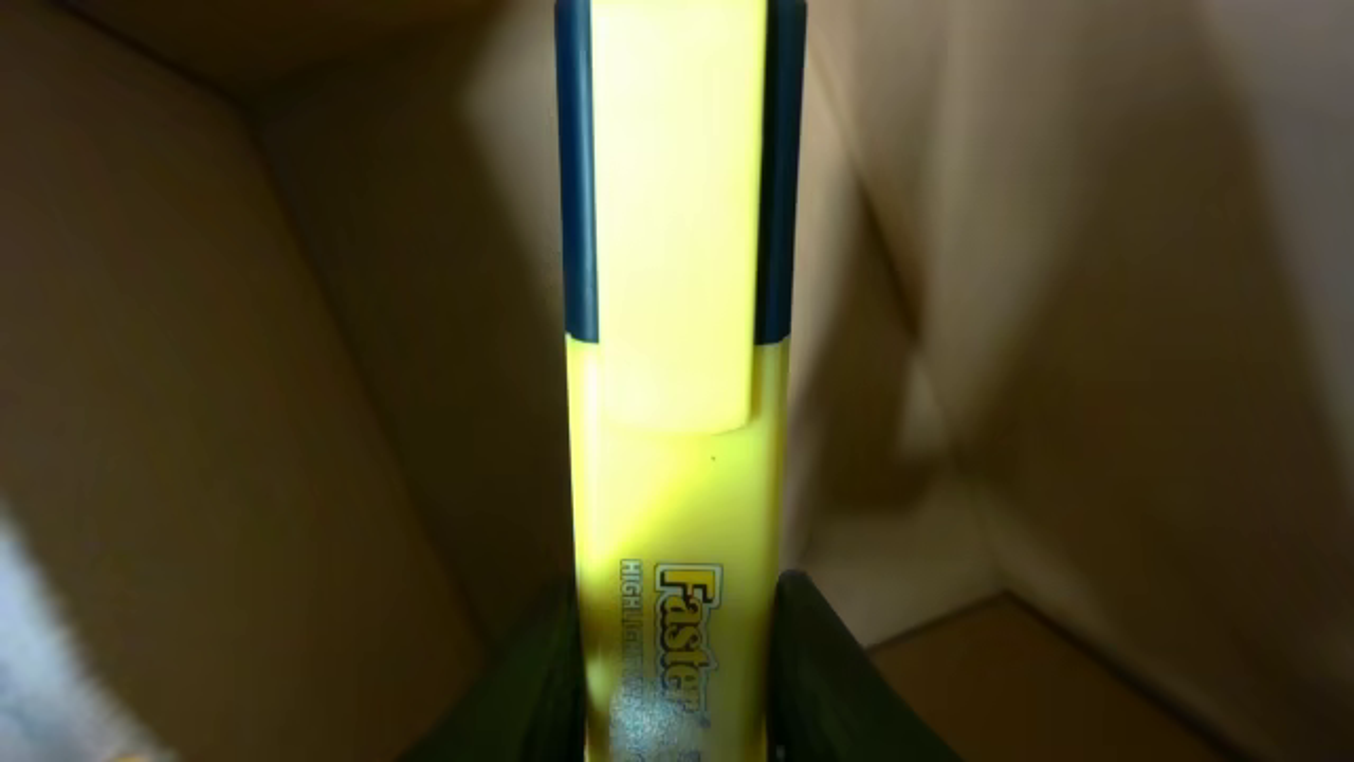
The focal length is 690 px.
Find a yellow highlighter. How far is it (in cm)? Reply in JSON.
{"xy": [680, 70], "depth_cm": 5.9}
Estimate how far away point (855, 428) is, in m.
0.17
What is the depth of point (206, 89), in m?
0.14
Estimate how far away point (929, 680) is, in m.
0.16
